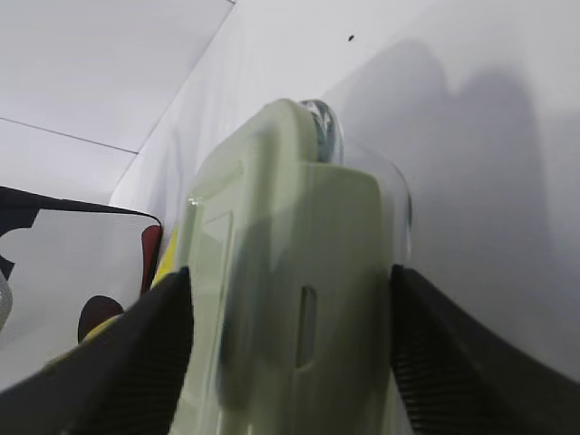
Comparing the spot at pixel 397,18 and the spot at pixel 555,111, the more distant object is the spot at pixel 397,18.
From the viewpoint of this photo, the spot at pixel 28,119 is 656 millimetres away.
The spot at pixel 115,200 lies at roughly 879 millimetres from the camera.
The z-distance from the camera to the spot at pixel 401,62 is 185 millimetres.
Seen from the camera, the spot at pixel 264,292 lies at a depth of 111 millimetres.
Between the spot at pixel 11,259 and the spot at pixel 555,111, the distance is 430 millimetres.
From where the picture was taken, the spot at pixel 11,259 is about 397 millimetres away.
